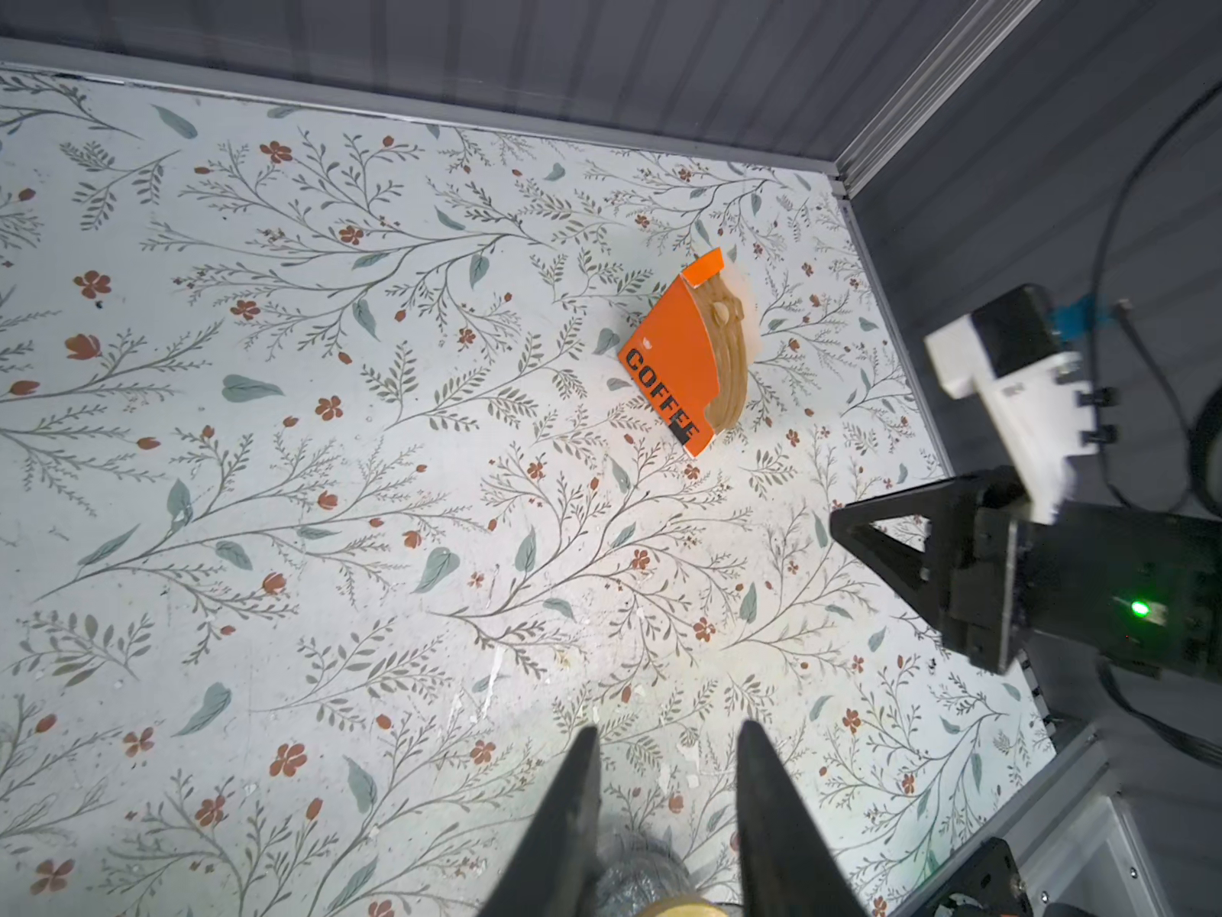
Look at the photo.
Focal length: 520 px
Tell me the width of the orange filter box in the real world. About 11.4 cm.
